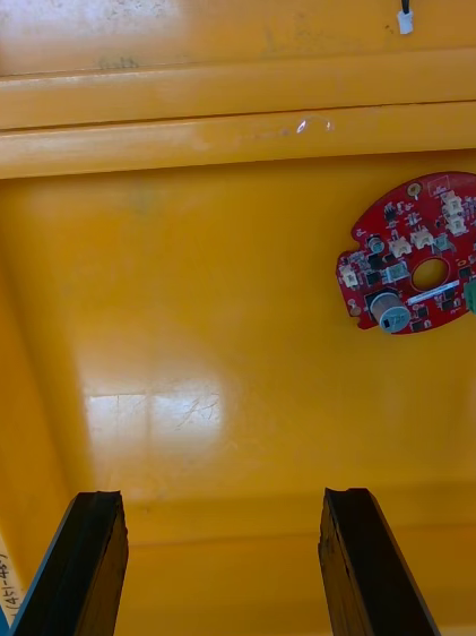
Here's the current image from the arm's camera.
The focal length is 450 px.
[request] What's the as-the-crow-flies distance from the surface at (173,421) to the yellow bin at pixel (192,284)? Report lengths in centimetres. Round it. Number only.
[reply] 9
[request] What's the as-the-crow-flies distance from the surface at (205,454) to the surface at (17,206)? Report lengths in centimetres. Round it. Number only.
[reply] 19
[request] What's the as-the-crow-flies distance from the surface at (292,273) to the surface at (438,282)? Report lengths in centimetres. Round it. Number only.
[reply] 8
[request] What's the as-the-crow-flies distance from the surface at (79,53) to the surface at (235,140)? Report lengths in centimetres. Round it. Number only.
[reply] 10
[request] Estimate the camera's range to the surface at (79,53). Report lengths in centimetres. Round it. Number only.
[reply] 19
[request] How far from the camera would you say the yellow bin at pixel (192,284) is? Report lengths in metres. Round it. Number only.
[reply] 0.24
